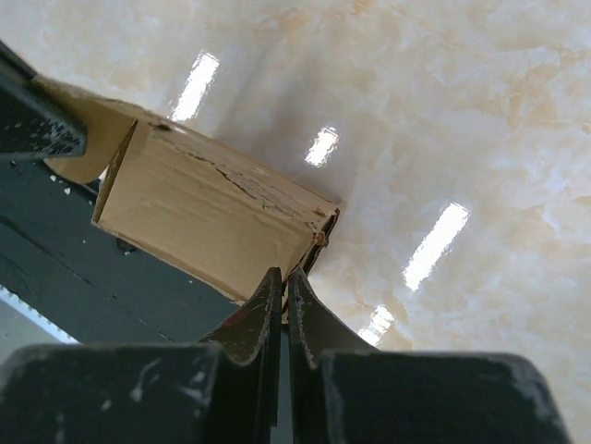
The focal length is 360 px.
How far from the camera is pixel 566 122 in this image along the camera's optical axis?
0.757ft

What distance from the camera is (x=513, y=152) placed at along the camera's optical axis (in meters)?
0.239

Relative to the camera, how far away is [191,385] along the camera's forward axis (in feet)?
0.103

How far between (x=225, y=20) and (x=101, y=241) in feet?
0.657

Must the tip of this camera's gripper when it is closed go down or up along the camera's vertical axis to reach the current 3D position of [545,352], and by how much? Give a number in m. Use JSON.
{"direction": "down", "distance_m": 0.071}

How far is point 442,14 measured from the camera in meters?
0.234

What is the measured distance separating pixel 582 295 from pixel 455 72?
0.572ft

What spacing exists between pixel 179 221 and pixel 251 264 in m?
0.039

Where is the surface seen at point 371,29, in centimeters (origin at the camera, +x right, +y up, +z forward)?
(5.2, 13.2, 24.3)

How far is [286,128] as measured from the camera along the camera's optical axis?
0.263 m

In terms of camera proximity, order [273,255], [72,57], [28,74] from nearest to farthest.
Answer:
1. [28,74]
2. [273,255]
3. [72,57]

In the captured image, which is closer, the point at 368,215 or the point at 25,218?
the point at 368,215

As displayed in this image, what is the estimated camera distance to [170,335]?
29.8cm

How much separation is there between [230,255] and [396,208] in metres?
0.138

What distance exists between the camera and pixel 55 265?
0.307 meters

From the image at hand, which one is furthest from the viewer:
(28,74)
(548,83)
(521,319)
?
(521,319)

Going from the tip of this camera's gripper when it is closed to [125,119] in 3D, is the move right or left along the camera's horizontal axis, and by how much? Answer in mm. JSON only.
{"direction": "left", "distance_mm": 73}

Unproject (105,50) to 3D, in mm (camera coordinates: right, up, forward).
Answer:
(-147, 135, 278)

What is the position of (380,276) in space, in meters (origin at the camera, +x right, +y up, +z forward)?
(0.063, -0.038, 0.267)

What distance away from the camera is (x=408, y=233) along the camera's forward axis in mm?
259

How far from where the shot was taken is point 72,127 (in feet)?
0.446

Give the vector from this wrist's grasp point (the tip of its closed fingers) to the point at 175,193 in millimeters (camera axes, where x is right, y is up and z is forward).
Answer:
(-52, 35, 19)

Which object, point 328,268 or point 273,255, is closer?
point 273,255

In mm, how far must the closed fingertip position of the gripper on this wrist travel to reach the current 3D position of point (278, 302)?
43

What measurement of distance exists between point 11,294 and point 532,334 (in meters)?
0.428

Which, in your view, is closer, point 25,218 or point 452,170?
point 452,170

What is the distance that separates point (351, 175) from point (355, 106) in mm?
47
